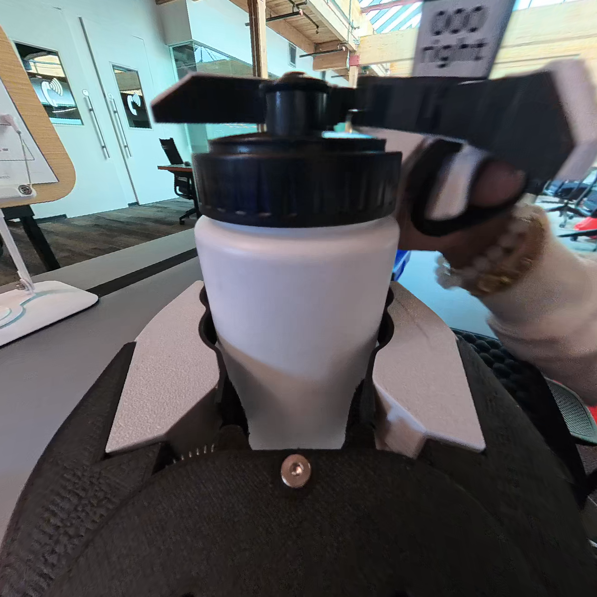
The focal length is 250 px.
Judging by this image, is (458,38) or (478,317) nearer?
(458,38)

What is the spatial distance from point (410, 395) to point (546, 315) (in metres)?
0.195

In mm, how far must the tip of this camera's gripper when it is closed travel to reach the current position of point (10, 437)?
274

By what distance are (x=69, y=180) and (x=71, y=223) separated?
14.054ft

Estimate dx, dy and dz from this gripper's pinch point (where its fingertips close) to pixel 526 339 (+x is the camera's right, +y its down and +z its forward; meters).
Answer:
(0.186, 0.043, 0.060)

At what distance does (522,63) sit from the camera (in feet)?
15.420

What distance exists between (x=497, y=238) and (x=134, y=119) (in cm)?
572.8

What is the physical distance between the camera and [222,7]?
14.532 ft

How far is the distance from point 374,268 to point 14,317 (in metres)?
0.489

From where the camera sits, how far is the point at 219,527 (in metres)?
0.042

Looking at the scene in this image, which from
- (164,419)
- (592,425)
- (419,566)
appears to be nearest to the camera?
(419,566)

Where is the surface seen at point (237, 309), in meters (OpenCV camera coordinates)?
(-0.019, 0.003, 0.077)

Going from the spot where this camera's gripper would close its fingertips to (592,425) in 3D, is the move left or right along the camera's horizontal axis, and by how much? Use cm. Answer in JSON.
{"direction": "right", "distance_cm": 25.8}

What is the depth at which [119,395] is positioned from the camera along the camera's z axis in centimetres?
6.8

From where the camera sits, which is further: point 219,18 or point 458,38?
point 219,18

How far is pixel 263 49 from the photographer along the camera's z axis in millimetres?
3759

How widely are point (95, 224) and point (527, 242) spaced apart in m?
4.439

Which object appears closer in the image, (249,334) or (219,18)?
(249,334)

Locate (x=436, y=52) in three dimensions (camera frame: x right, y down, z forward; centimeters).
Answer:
(7.5, -13.3, 13.6)

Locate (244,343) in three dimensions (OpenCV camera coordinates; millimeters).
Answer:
(-18, 15, 83)

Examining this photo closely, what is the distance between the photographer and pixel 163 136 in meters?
4.668

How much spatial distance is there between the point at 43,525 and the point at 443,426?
84mm

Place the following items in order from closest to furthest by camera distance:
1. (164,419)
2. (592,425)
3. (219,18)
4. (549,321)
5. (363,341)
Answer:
(164,419) → (363,341) → (549,321) → (592,425) → (219,18)

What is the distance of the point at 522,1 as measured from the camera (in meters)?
4.328

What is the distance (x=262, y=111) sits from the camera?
108 millimetres

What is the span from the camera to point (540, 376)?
0.239 metres

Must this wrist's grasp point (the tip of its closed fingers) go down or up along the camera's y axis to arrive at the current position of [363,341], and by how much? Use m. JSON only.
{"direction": "down", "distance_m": 0.025}
